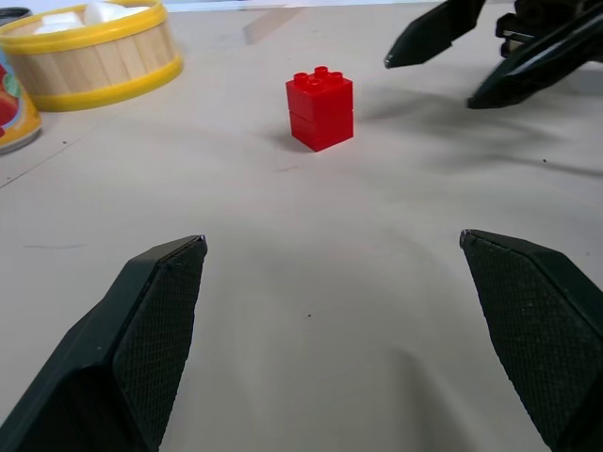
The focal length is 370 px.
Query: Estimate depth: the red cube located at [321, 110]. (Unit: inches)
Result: Close to 8.4 in.
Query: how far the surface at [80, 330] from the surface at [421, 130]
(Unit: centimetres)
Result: Roughly 22.4 cm.
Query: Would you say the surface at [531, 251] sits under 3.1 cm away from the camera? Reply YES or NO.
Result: NO
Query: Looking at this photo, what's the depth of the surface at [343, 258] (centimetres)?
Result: Estimated at 15.8 cm.
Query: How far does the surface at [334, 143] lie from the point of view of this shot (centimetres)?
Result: Estimated at 23.5 cm.
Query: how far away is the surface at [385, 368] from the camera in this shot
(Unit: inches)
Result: The depth is 4.7 in.
